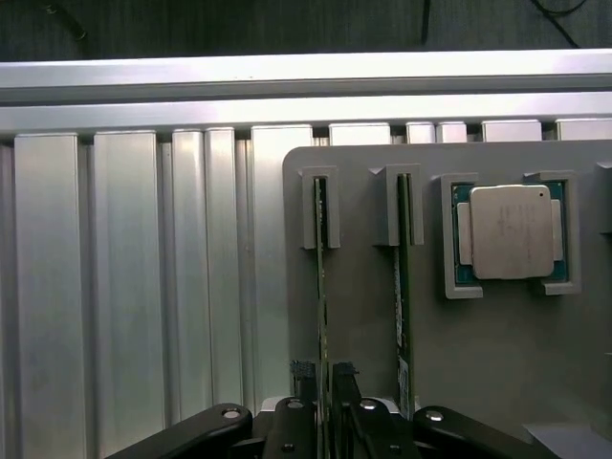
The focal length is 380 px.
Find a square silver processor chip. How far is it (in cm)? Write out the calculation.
Location: (511, 214)
Edge pixels: (509, 186), (514, 278)
Span in pixels = √((514 - 509)² + (278 - 186)²) = 92 px
True span ≈ 4.3 cm
Distance = focal length · true span / span in pixels = 380 · 4.3 / 92 = 17.8 cm
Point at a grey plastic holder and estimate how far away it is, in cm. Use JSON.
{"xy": [387, 225], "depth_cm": 16.2}
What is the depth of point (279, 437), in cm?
9.2
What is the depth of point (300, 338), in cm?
18.4
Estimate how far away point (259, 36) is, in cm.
104.7
